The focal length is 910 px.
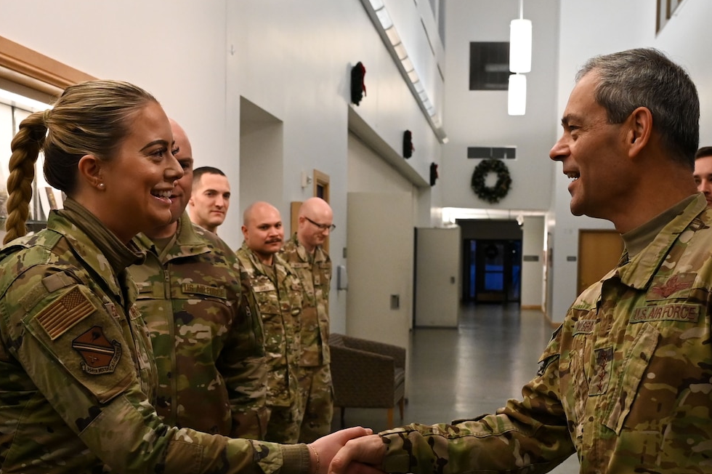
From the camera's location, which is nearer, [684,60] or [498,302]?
[684,60]

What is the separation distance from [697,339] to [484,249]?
27847mm

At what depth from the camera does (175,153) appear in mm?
2131

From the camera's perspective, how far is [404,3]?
1436 cm

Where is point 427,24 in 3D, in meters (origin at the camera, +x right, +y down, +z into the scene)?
(1.43, -4.10, 18.04)

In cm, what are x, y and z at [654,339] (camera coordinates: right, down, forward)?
(51, 17, 148)

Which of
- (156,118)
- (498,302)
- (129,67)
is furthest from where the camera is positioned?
(498,302)

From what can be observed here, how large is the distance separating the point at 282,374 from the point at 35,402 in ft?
10.2

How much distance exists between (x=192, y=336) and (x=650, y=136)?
1628 millimetres

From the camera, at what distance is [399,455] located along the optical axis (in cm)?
186

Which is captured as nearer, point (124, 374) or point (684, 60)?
point (124, 374)

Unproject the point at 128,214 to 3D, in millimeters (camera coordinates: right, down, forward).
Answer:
(-442, -39, 1858)

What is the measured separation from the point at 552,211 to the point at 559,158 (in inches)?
750

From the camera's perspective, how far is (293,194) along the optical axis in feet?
25.9

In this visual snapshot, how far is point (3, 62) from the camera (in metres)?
3.50

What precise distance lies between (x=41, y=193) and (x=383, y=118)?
32.1ft

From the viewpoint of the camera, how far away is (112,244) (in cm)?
183

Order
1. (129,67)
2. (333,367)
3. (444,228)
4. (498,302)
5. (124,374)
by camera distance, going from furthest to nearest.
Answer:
(498,302), (444,228), (333,367), (129,67), (124,374)

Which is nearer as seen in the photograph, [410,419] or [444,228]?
[410,419]

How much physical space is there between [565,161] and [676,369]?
0.51 m

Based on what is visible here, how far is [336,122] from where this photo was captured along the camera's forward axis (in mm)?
10161

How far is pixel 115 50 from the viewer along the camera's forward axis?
14.8ft

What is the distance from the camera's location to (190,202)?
15.8 ft
